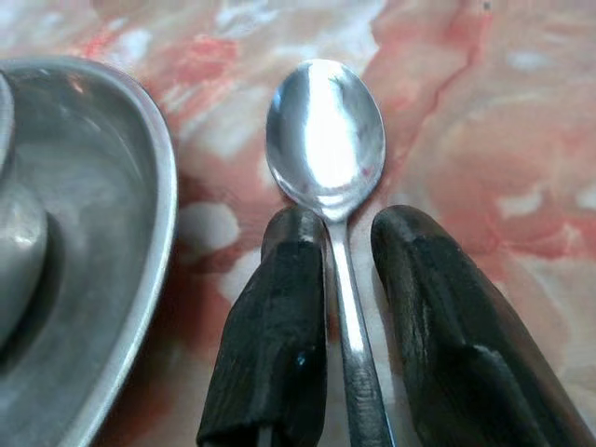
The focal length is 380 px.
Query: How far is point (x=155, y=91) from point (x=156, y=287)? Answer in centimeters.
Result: 12.8 cm
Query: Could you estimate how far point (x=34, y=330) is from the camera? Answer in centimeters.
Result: 11.1 cm
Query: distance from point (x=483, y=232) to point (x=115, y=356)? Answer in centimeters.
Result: 9.7 cm
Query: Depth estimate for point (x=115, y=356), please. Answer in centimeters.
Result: 7.4 cm
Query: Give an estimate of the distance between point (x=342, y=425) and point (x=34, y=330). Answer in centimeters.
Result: 9.2 cm
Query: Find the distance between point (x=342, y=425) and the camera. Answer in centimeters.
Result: 8.8 cm
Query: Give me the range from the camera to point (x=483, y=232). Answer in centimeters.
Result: 10.8 cm
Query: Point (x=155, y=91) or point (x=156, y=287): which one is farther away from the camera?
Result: point (x=155, y=91)
